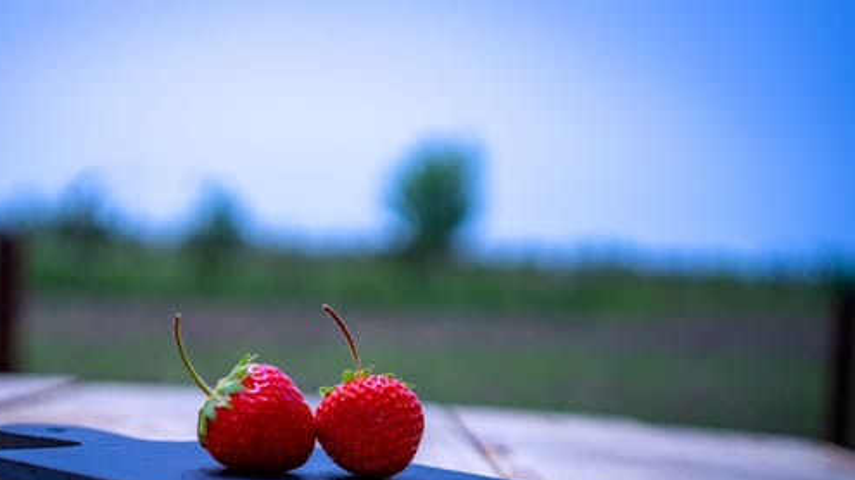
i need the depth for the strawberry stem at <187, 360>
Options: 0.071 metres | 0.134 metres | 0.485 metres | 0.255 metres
0.485 metres
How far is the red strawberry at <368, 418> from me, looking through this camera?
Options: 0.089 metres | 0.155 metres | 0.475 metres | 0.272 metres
0.475 metres
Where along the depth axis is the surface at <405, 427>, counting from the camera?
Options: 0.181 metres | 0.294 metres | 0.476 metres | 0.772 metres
0.476 metres
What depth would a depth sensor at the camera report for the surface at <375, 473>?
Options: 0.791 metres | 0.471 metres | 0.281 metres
0.471 metres
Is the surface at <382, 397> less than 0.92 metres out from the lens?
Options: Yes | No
Yes
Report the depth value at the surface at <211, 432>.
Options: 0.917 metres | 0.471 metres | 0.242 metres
0.471 metres
